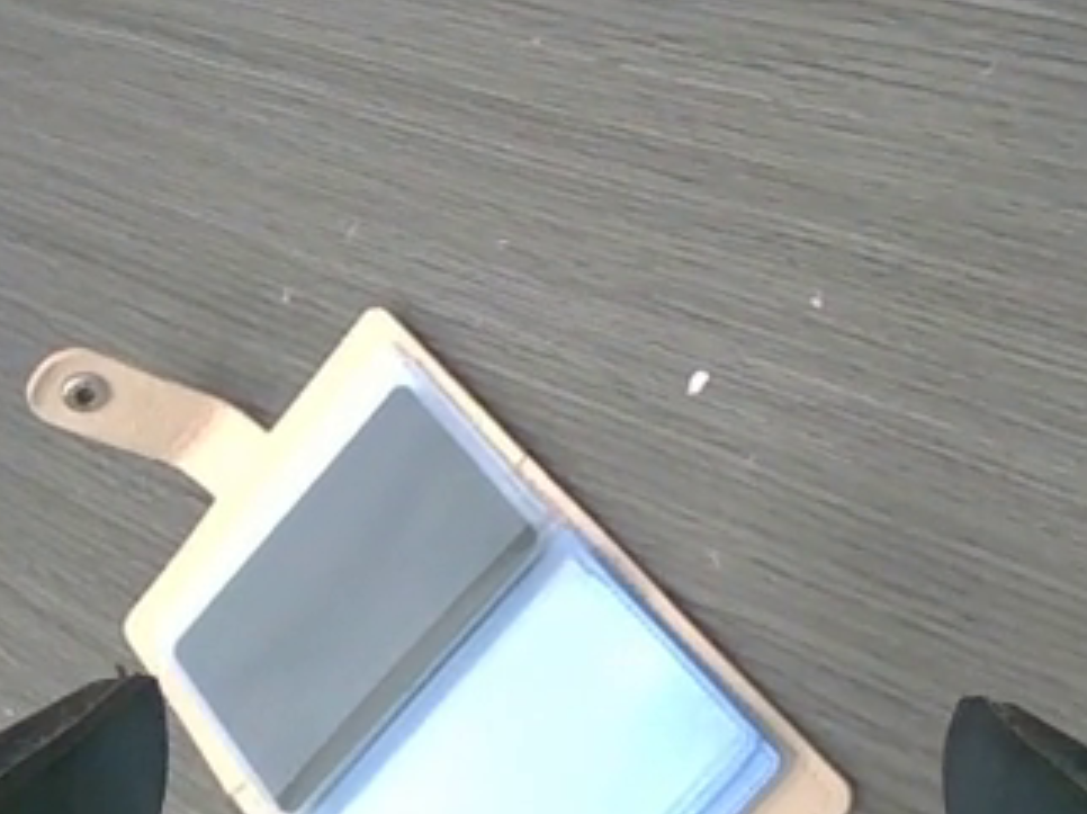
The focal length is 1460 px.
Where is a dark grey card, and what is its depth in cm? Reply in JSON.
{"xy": [396, 555], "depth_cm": 32.0}
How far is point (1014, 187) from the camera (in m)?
0.28
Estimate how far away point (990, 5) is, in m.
0.29
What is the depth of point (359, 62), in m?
0.36
